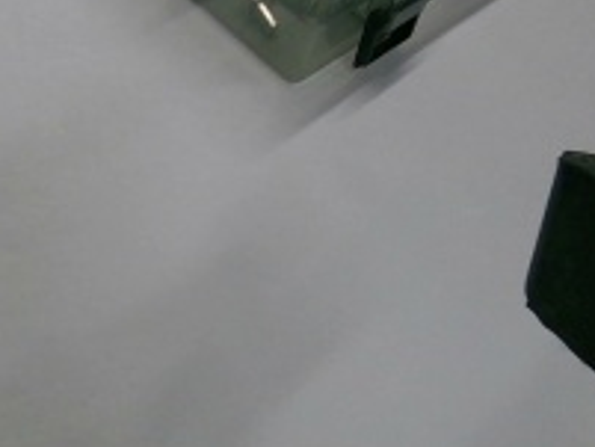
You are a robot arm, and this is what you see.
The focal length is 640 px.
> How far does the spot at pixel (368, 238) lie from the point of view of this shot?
Approximately 205 millimetres.
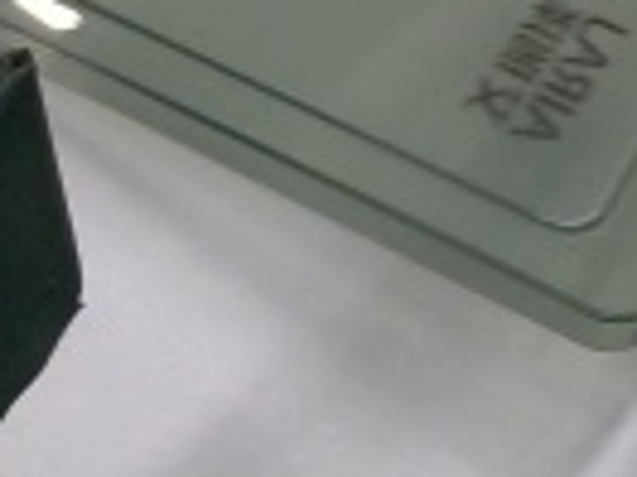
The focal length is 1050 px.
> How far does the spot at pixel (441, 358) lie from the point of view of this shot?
Approximately 155 millimetres.
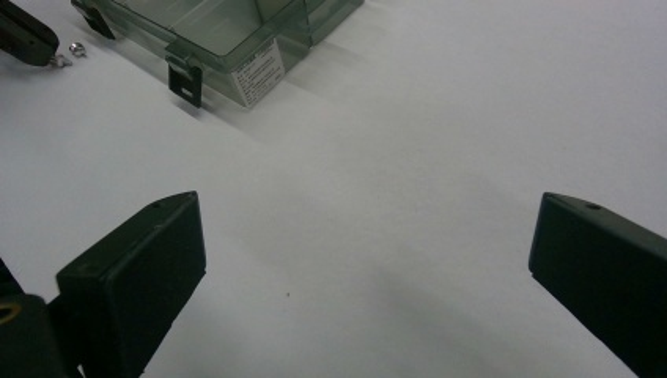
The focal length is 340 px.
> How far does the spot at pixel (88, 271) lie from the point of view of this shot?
Approximately 56 millimetres.
